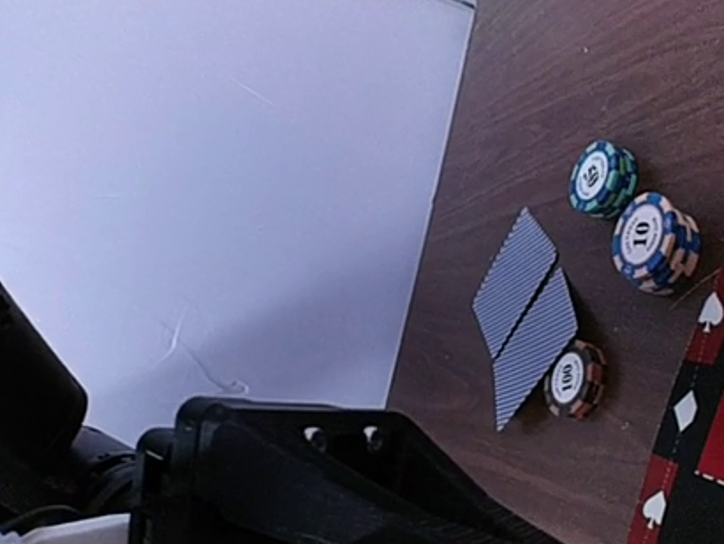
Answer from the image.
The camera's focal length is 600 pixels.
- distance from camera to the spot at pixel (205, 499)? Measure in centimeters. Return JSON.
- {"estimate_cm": 11.9}
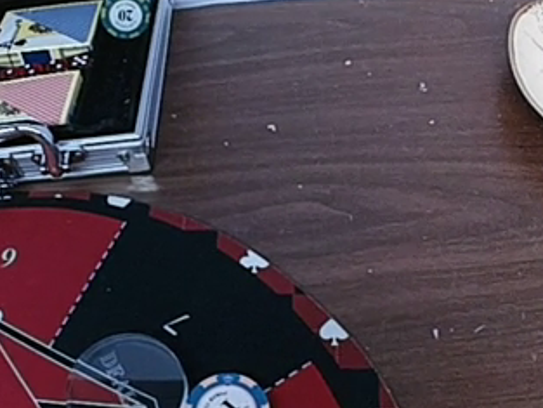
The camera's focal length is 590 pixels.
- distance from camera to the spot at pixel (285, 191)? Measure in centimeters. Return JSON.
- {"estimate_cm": 34.9}
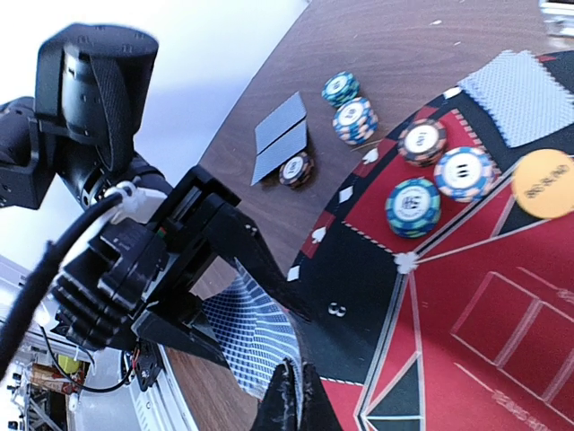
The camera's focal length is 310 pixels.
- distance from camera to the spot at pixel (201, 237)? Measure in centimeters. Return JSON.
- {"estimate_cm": 15.1}
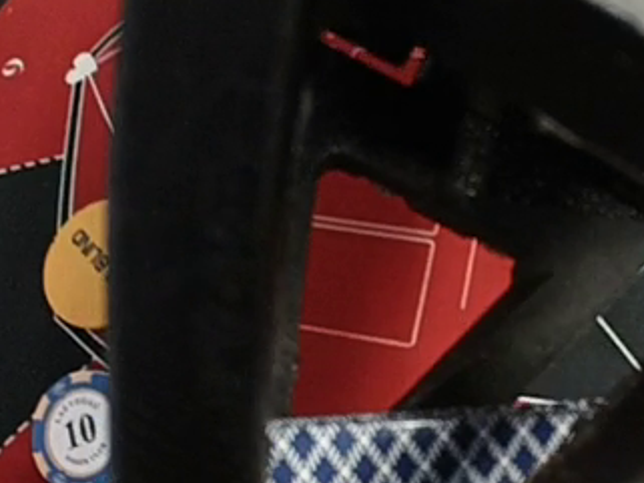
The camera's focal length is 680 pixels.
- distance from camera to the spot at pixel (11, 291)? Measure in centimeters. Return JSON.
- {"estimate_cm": 24.0}
